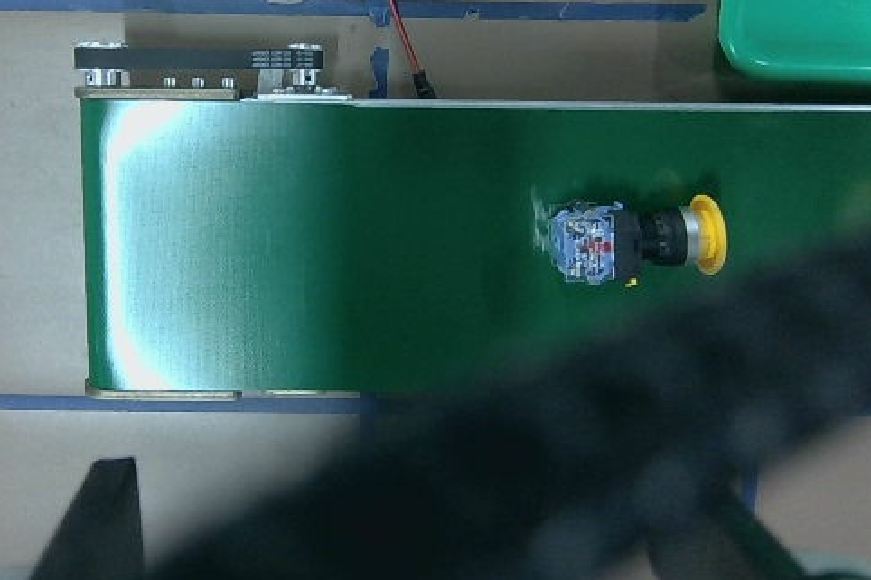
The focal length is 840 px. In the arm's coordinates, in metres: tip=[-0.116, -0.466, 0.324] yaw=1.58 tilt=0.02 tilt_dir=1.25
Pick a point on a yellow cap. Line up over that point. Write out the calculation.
Yellow cap: pixel (711, 226)
Going straight down, the gripper lands at: (338, 223)
Gap right in the picture ≈ 0.182 m
Gap up in the picture ≈ -0.005 m
Picture right, in the arm's axes = (cos(yaw), sin(yaw)) = (cos(1.58), sin(1.58)) = (-0.009, 1.000)
Picture up, in the arm's axes = (-sin(yaw), cos(yaw)) = (-1.000, -0.009)
Move = gap right × picture right + gap up × picture up = 0.182 × (-0.009, 1.000) + (-0.005) × (-1.000, -0.009) = (0.003, 0.182) m
New position = tip + move = (-0.116, -0.466) + (0.003, 0.182) = (-0.113, -0.284) m
Length of the move = √(0.003² + 0.182²) = 0.182 m
Lined up before the move (within 0.02 m)? 0.182 ≥ 0.02, so no
